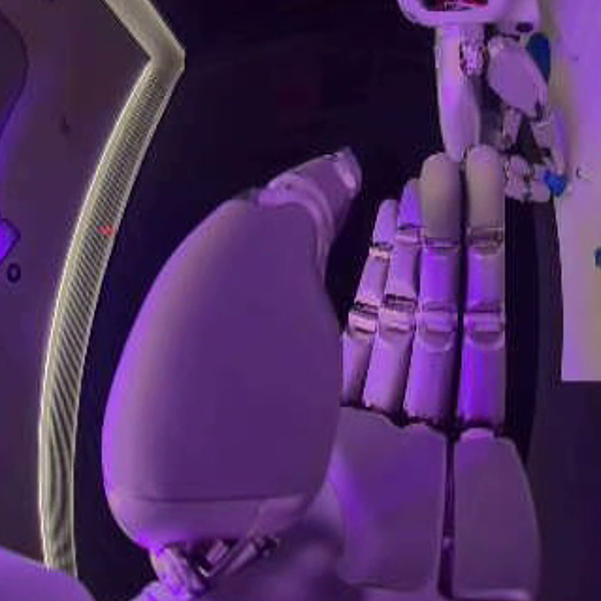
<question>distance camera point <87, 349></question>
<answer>0.91 m</answer>
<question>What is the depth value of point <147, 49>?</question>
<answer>1.02 m</answer>
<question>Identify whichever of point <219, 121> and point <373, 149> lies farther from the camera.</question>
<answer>point <219, 121></answer>
